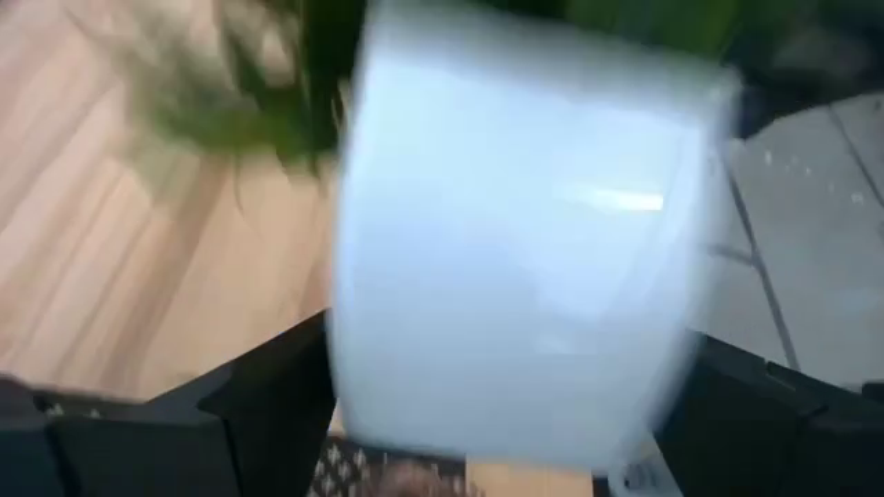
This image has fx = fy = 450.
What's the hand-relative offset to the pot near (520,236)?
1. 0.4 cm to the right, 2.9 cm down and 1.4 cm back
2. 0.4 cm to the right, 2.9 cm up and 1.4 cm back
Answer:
2
